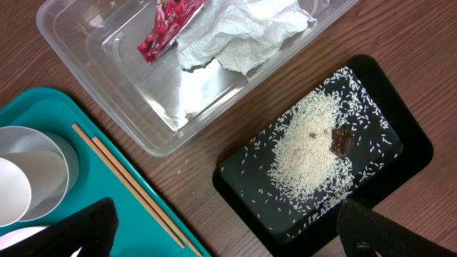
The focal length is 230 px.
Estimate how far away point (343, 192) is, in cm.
36.1
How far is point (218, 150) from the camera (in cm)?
34.5
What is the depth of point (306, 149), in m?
0.347
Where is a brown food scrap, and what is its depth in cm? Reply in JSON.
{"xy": [341, 146], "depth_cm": 34.1}
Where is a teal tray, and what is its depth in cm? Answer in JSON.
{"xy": [43, 110], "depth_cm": 31.9}
